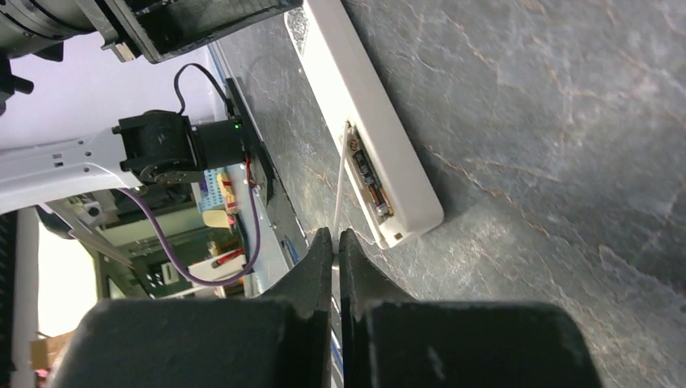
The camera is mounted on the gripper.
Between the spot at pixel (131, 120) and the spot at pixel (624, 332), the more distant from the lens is the spot at pixel (131, 120).
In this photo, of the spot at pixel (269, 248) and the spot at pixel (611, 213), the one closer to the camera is the spot at pixel (611, 213).
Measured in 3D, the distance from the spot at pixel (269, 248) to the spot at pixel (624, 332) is 20 inches.
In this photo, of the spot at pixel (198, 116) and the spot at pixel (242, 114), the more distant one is the spot at pixel (198, 116).
